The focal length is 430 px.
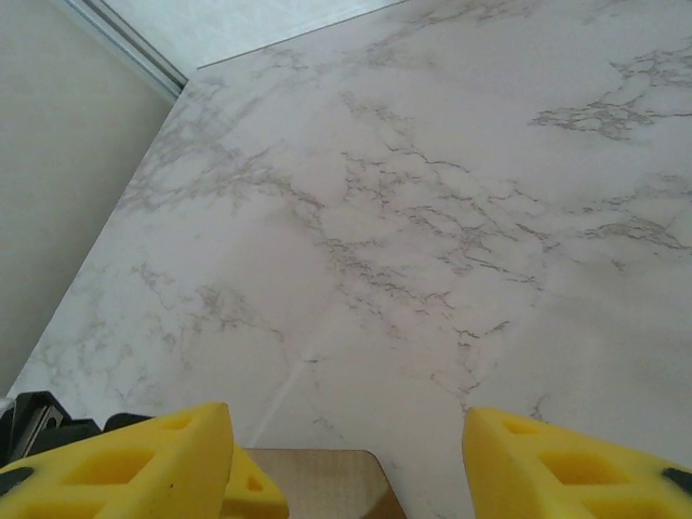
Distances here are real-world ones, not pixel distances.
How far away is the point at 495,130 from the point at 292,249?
0.579 feet

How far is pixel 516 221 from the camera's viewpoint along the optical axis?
0.250m

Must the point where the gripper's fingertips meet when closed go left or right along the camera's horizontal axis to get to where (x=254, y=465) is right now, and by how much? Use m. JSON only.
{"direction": "left", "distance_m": 0.035}

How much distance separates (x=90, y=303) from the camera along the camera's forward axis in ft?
1.671

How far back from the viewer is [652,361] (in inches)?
7.27

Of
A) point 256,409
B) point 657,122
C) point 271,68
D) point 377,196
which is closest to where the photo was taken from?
point 657,122

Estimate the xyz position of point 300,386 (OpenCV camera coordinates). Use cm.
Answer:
(-3.0, 8.2, 28.3)

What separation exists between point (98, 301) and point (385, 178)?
38.2 centimetres

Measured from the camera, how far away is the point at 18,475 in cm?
6.2

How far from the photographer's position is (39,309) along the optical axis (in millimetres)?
600

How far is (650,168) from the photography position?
0.221m

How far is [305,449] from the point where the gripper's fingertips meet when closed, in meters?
0.185

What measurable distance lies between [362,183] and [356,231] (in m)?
0.045

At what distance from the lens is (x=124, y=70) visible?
0.662 m

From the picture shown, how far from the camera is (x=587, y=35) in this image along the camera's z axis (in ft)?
0.920

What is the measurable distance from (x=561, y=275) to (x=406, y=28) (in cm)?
29.4

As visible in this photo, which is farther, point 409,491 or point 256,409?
point 256,409

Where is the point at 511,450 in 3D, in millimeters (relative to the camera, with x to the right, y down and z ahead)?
(27, 31, 69)

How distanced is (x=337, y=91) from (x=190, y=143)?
237 millimetres

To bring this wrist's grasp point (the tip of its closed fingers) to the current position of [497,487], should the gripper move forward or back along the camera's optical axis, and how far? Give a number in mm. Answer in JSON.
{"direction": "back", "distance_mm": 20}

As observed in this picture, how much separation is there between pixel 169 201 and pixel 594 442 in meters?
0.520

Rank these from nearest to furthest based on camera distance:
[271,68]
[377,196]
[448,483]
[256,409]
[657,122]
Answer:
[448,483] < [657,122] < [256,409] < [377,196] < [271,68]

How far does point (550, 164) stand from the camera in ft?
0.832

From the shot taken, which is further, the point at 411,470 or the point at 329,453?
the point at 329,453

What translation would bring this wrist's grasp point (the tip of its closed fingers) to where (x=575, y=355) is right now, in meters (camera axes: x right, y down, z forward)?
(0.109, 0.008, 0.109)

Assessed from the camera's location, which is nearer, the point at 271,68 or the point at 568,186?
the point at 568,186

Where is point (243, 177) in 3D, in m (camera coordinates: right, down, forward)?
(-0.106, -0.088, 0.440)
